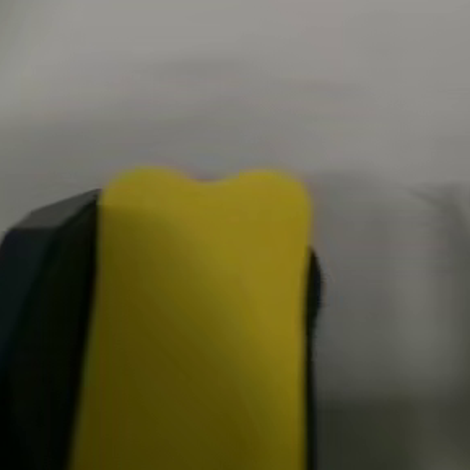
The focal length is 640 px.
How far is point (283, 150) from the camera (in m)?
0.118
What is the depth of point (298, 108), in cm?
12.2
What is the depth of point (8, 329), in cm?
6.4
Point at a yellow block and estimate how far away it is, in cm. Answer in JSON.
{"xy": [191, 441], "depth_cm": 8.0}
